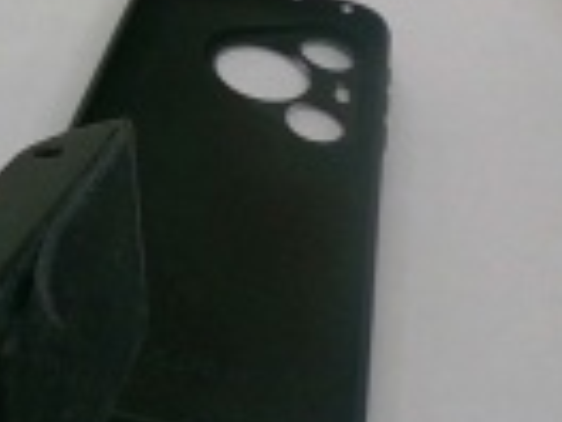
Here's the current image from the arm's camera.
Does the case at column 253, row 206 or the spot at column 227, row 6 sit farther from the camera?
The spot at column 227, row 6.

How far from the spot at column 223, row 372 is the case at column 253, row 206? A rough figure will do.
5 centimetres.

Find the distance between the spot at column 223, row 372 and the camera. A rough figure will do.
20 centimetres.

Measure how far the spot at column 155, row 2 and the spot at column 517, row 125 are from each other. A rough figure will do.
12 centimetres.

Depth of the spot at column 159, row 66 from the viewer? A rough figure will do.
26 centimetres.

